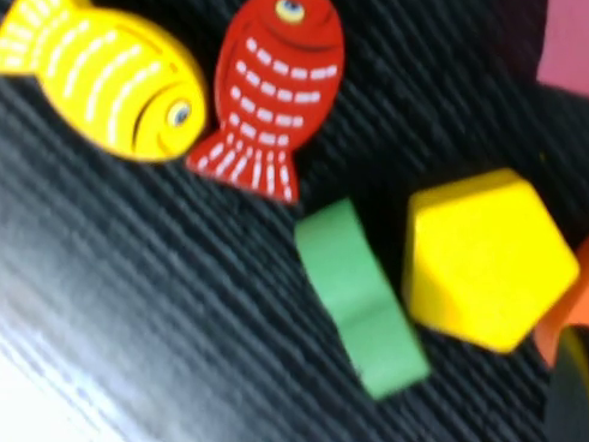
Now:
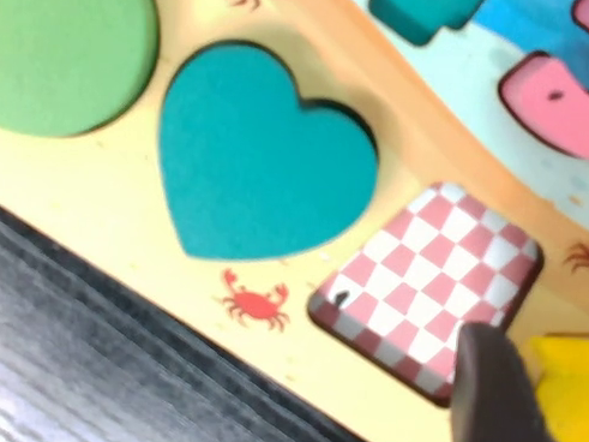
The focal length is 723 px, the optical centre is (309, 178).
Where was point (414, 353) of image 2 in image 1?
out of view
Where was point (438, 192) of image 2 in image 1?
out of view
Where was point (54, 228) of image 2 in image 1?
out of view
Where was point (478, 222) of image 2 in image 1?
out of view
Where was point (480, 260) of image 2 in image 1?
out of view
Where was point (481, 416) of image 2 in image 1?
on the gripper
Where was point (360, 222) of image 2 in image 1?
out of view
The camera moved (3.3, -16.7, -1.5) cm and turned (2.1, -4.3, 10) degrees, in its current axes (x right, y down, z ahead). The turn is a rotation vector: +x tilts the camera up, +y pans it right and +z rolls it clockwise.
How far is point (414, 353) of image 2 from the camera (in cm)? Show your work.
Match in image 1: out of view, so can't triangulate
Depth ≈ 13.0 cm
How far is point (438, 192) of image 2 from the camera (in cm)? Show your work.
Match in image 1: out of view, so can't triangulate
Depth ≈ 12.2 cm
